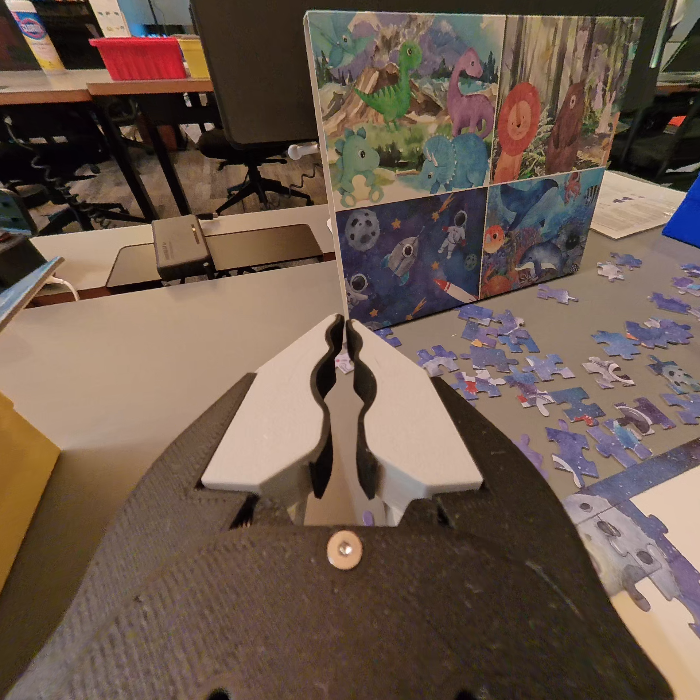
[INFO] deeper object, the spot at 451,304 vs the spot at 351,178: The spot at 451,304
[INFO] real distance the spot at 597,92 to the spot at 351,178: 25.0 cm
[INFO] distance between the spot at 165,137 and the spot at 23,415: 388.6 cm
[INFO] which nearer the spot at 46,149 or the spot at 137,45: The spot at 137,45
[INFO] the spot at 165,137 distance from viewpoint: 297.9 cm
[INFO] which farther the spot at 597,92 or the spot at 23,415: The spot at 597,92
